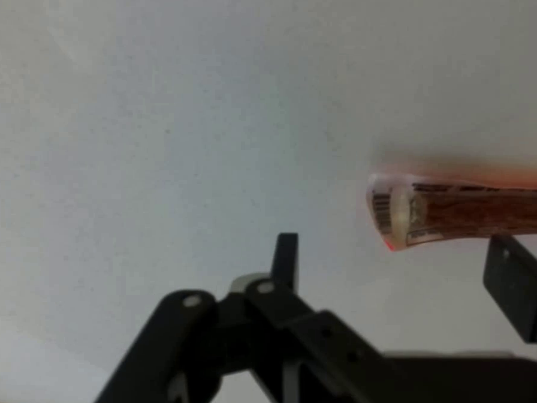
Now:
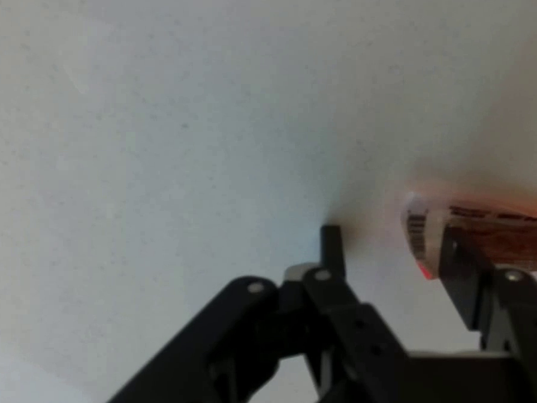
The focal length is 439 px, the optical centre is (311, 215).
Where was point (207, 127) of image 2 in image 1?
[184, 133]
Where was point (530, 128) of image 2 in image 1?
[481, 108]
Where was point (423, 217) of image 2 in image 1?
[387, 195]
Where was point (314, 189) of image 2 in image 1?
[286, 178]
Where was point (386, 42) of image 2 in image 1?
[337, 45]
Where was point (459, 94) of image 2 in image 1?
[410, 84]
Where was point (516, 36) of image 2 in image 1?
[458, 27]
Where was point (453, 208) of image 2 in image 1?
[416, 185]
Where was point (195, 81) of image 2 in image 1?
[170, 95]
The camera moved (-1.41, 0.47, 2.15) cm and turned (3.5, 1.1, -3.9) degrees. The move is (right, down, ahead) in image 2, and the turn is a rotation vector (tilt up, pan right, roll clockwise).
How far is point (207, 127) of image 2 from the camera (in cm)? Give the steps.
Match in image 1: (184, 133)
Lens distortion: small
Without the rotation = (184, 133) rotated by (-3.5, -1.1, 3.9) degrees = (181, 151)
Shift in x = 181 - 207 = -26 px
Pixels from centre = 181 - 311 = -130 px
Depth = (focal length × move right - pixels from centre × move ahead) / shift = (439 × (-1.41) - (-130) × 2.15) / (-26) = (-618.99 - (-279.5)) / (-26) = -339.49 / (-26) = 13.1 cm
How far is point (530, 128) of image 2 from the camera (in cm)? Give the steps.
Match in image 1: (481, 108)
Lens distortion: small
Without the rotation = (481, 108) rotated by (-3.5, -1.1, 3.9) degrees = (475, 148)
Shift in x = 475 - 530 = -55 px
Pixels from centre = 475 - 311 = 164 px
Depth = (focal length × move right - pixels from centre × move ahead) / shift = (439 × (-1.41) - 164 × 2.15) / (-55) = (-618.99 - 352.6) / (-55) = -971.59 / (-55) = 17.7 cm
